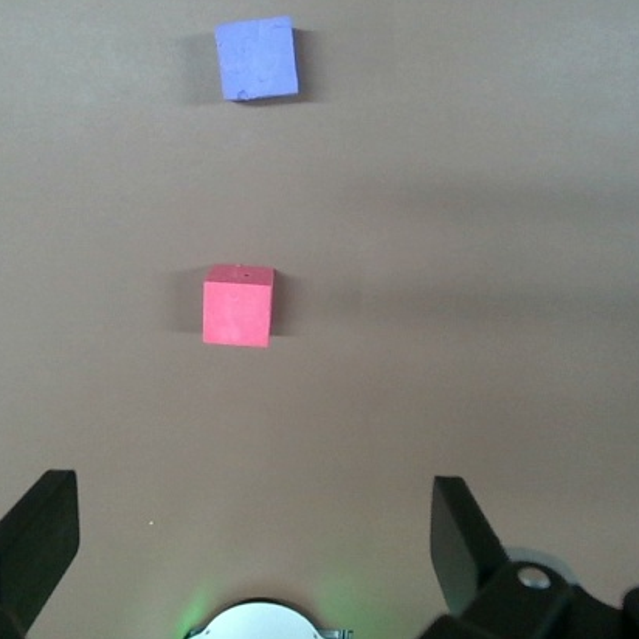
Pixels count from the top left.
How far ahead along the tool axis is the red-pink block @ 234,290 from the TCP?
A. 56.4 cm B. 37.5 cm
-> B.
How far is the purple-blue block @ 255,50 in front of your fingers, counting only the direction they point?
A. 283.1 cm B. 33.7 cm C. 68.4 cm D. 139.2 cm
-> B.
Relative to the gripper, how far over to the left or right is the purple-blue block @ 255,50?
A. 2.1 cm to the left B. 2.1 cm to the right
-> A.
The red-pink block @ 234,290 on the left side of the tool?
A. Yes B. No
-> A.
Looking through the wrist camera, do I go up or down to face the purple-blue block @ 255,50 head-on?
A. down B. up
-> B.
Is moving up or moving down in the wrist cam view what aims the gripper at the red-pink block @ 234,290?
A. down B. up
-> B.
